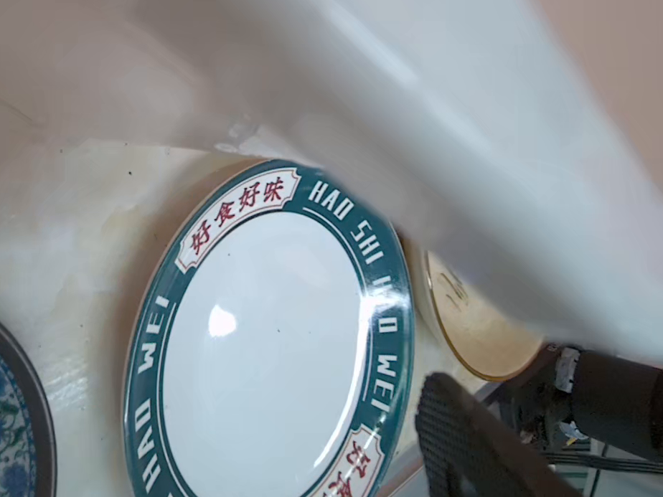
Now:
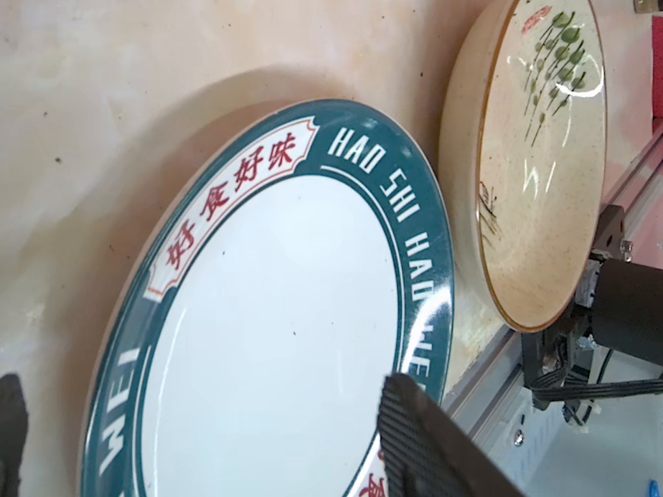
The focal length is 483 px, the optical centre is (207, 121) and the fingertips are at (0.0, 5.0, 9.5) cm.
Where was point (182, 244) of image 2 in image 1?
[201, 236]
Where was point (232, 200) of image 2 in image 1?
[237, 217]
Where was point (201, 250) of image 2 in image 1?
[213, 247]
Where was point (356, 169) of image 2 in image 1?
[330, 215]
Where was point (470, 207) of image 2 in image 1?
[429, 275]
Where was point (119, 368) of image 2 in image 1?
[155, 306]
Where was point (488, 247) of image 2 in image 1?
[451, 307]
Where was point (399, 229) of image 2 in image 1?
[367, 270]
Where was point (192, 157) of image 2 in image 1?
[208, 183]
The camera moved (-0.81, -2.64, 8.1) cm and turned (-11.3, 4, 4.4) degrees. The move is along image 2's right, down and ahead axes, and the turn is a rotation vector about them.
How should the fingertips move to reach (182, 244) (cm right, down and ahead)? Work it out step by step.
In image 1: (201, 236)
Lens distortion: small
Corrected for the turn = (201, 236) rotated by (11.3, -4, -4.4) degrees = (173, 140)
Shift in y = 140 − 244 = -104 px
Pixels from centre = 140 − 121 = 19 px
Depth = (focal length × move down − pixels from centre × move ahead) ÷ shift = (483 × (-2.64) − 19 × 8.1) ÷ (-104) = (-1275.12 − 153.9) ÷ (-104) = -1429.02 ÷ (-104) = 13.7 cm
Right of the camera ≈ -0.7 cm
Down from the camera ≈ 3.3 cm
From the fingertips = (right, down, depth) − fingertips = (-0.7, 3.3, 13.7) − (0.0, 5.0, 9.5) = (-0.7, -1.7, 4.2) cm
Would closing now pinch that exact spot? no
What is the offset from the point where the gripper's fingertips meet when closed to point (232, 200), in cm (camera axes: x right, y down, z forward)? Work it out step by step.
In image 1: (237, 217)
Lens distortion: small
Corrected for the turn = (237, 217) rotated by (11.3, -4, -4.4) degrees = (206, 119)
Shift in y = 119 − 200 = -81 px
Pixels from centre = 119 − 121 = -2 px
Depth = (focal length × move down − pixels from centre × move ahead) ÷ shift = (483 × (-2.64) − (-2) × 8.1) ÷ (-81) = (-1275.12 − (-16.2)) ÷ (-81) = -1258.92 ÷ (-81) = 15.5 cm
Right of the camera ≈ 0.8 cm
Down from the camera ≈ 2.4 cm
From the fingertips = (right, down, depth) − fingertips = (0.8, 2.4, 15.5) − (0.0, 5.0, 9.5) = (0.8, -2.6, 6.0) cm
Would closing now pinch that exact spot? no
